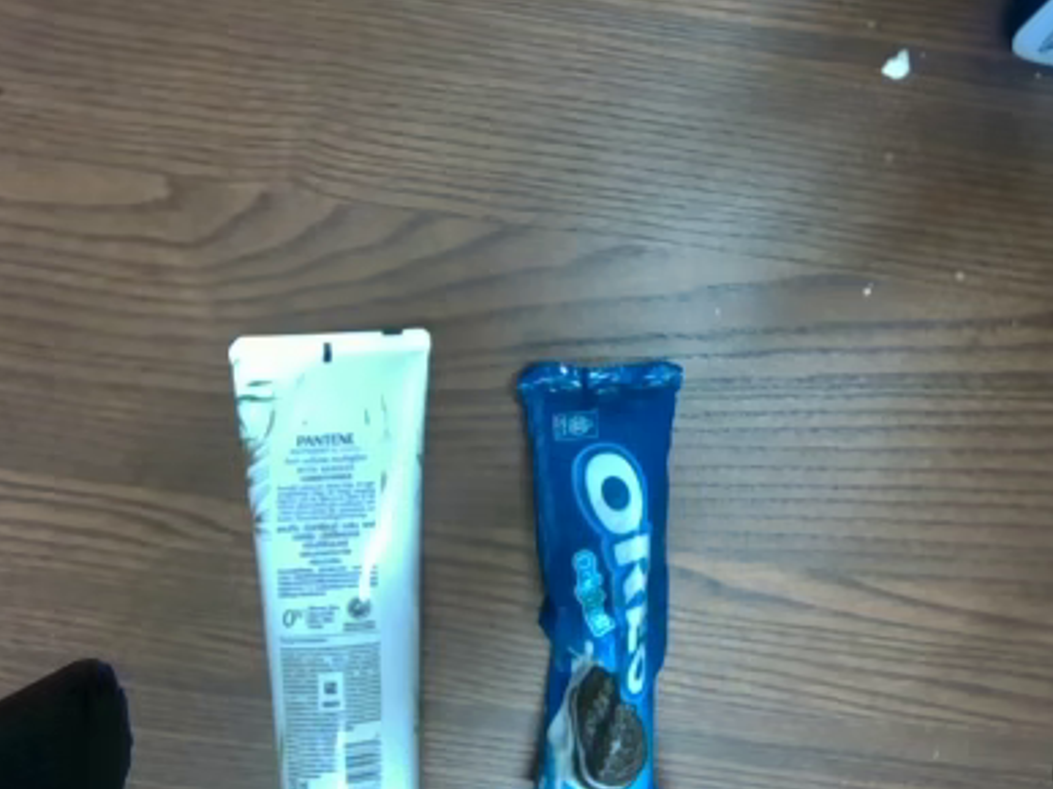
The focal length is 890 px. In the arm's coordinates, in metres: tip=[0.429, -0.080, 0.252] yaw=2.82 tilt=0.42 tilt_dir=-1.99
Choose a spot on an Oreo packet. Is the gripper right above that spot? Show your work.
Oreo packet: at (597, 412)
Where the gripper would land: (549, 473)
Error right in the picture ≈ 0.017 m
Error up in the picture ≈ 0.022 m
Picture right, in the arm's axes = (cos(yaw), sin(yaw)) = (cos(2.82), sin(2.82)) = (-0.949, 0.316)
Picture up, in the arm's axes = (-sin(yaw), cos(yaw)) = (-0.316, -0.949)
Move = error right · picture right + error up · picture up = 0.017 · (-0.949, 0.316) + 0.022 · (-0.316, -0.949) = (-0.023, -0.016) m
New position = tip + move = (0.429, -0.080) + (-0.023, -0.016) = (0.406, -0.096) m
Length of the move = √((-0.023)² + (-0.016)²) = 0.028 m
Lined up (within 0.02 m)? 0.028 ≥ 0.02, so no
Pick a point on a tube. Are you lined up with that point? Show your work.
Tube: at (333, 387)
Where the gripper would land: (549, 473)
Error right in the picture ≈ -0.083 m
Error up in the picture ≈ 0.030 m
Picture right, in the arm's axes = (cos(yaw), sin(yaw)) = (cos(2.82), sin(2.82)) = (-0.949, 0.316)
Picture up, in the arm's axes = (-sin(yaw), cos(yaw)) = (-0.316, -0.949)
Move = error right · picture right + error up · picture up = -0.083 · (-0.949, 0.316) + 0.030 · (-0.316, -0.949) = (0.069, -0.055) m
New position = tip + move = (0.429, -0.080) + (0.069, -0.055) = (0.498, -0.135) m
Length of the move = √(0.069² + (-0.055)²) = 0.088 m
Lined up (within 0.02 m)? 0.088 ≥ 0.02, so no
